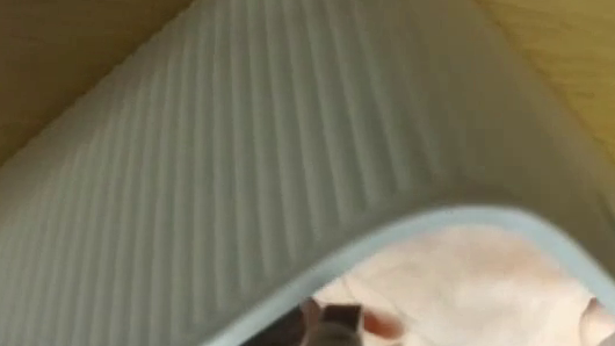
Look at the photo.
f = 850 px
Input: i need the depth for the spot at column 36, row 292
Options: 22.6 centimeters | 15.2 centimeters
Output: 22.6 centimeters
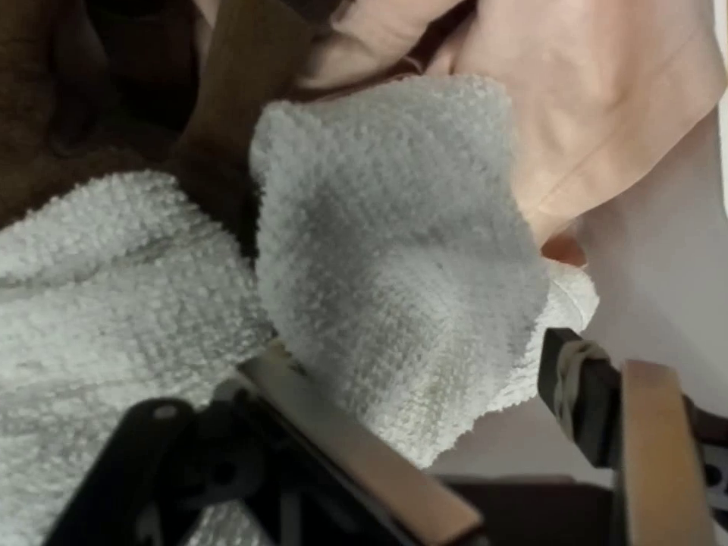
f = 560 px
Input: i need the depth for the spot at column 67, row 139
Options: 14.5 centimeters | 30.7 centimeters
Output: 14.5 centimeters
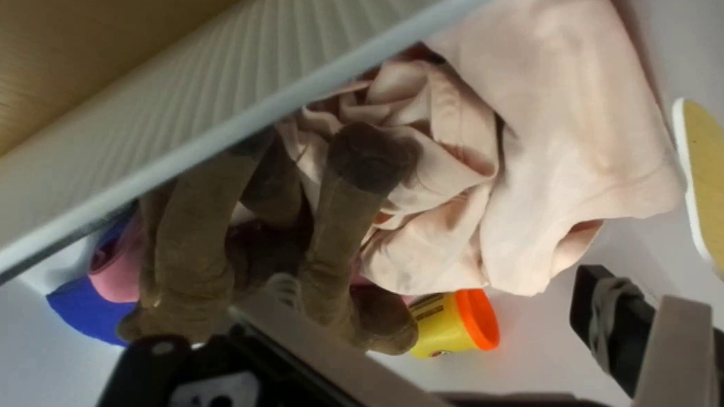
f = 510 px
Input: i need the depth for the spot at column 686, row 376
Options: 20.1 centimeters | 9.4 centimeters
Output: 9.4 centimeters
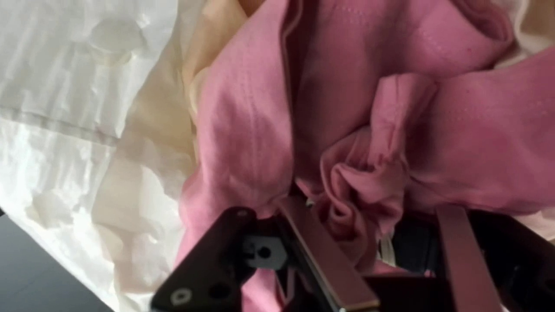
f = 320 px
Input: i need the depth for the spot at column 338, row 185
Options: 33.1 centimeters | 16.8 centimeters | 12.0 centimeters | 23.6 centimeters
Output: 12.0 centimeters
